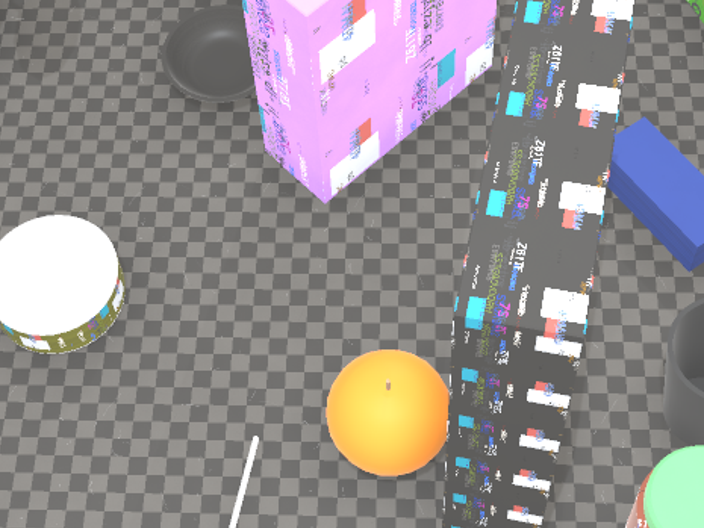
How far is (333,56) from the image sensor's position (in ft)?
2.743

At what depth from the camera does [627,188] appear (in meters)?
0.932

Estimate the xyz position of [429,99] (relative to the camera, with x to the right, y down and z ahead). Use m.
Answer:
(0.051, -0.109, 0.967)

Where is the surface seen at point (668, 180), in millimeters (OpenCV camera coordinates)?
(197, -52, 919)

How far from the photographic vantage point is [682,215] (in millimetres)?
907

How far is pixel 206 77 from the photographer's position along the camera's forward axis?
3.298 feet

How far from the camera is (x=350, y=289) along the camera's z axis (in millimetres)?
926

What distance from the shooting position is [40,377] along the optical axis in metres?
0.903

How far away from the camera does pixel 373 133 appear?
94.0 centimetres

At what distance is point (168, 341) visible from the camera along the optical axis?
0.912 meters

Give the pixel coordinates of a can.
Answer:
(55, 283)

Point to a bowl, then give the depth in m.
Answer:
(211,55), 1.014 m

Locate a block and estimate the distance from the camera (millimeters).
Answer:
(671, 195), 914 millimeters
